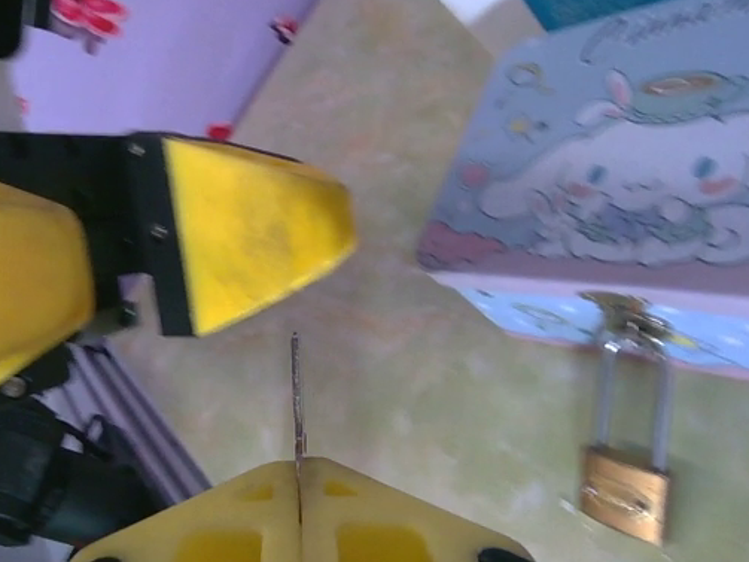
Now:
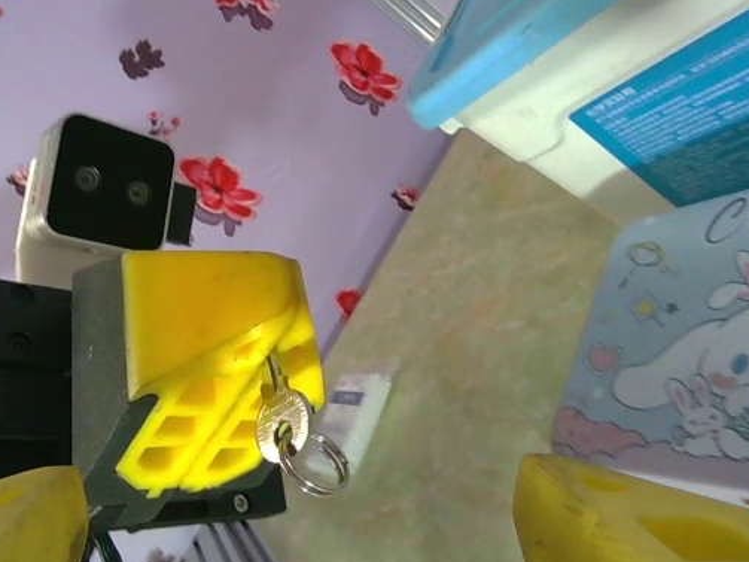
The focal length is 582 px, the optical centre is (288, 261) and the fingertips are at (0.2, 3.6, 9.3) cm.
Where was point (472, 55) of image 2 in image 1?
out of view
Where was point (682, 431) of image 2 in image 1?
[537, 236]
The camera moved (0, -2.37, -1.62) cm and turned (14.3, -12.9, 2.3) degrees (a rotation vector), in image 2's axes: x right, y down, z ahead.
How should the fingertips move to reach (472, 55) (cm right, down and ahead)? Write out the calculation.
Match in image 1: out of view, so can't triangulate
Depth: about 29.4 cm
Right of the camera = (x - centre x) * depth / focal length = (472 - 288) * 29.4 / 582 = 9.3 cm
Down from the camera = (y - centre y) * depth / focal length = (55 - 261) * 29.4 / 582 = -10.4 cm
From the fingertips = (right, down, depth) - fingertips = (9.3, -10.4, 29.4) - (0.2, 3.6, 9.3) = (9.1, -14.0, 20.1) cm
If I closed now, would that point be between the fingertips? no
